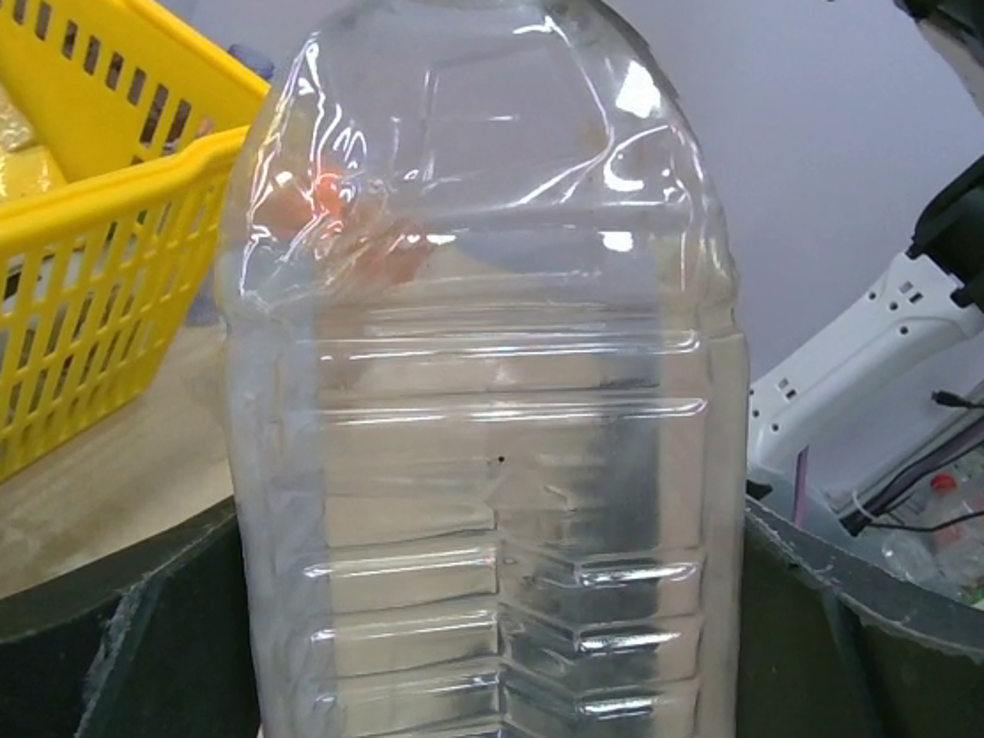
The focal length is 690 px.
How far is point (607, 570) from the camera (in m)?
0.097
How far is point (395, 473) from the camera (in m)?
0.094
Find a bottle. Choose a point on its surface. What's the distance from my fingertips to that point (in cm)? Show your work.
Where the fingertips would meet: pixel (498, 486), depth ~ 14.8 cm
Bottle: pixel (487, 379), depth ~ 9.3 cm
Forward = object depth - fingertip depth = 9.3 - 14.8 = -5.5 cm
Right of the fingertips ~ 0.2 cm
Down from the fingertips ~ -2.3 cm
Distance = sqrt(forward**2 + right**2 + down**2) = sqrt((-5.5)**2 + 0.2**2 + (-2.3)**2) = 6.0 cm
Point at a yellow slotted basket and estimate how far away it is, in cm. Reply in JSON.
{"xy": [78, 276], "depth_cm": 31.1}
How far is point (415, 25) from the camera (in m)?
0.098
